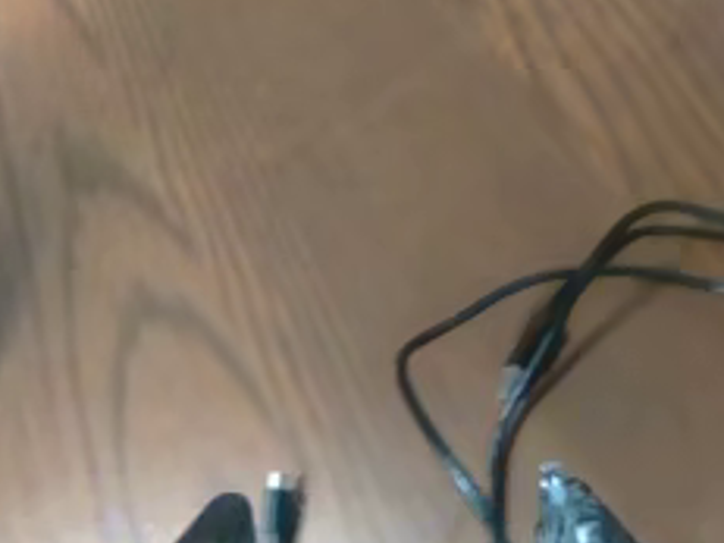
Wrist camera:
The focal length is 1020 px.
pixel [199, 230] depth: 50.0 cm
pixel [499, 54] camera distance: 50.4 cm
pixel [189, 343] z distance from camera: 47.4 cm
farther from lens, pixel [267, 510] or pixel [220, 133]: pixel [220, 133]
pixel [214, 349] distance from viewpoint: 46.9 cm
3D distance between pixel [189, 343] and pixel [499, 54]: 20.7 cm
pixel [675, 249] z-depth: 43.7 cm
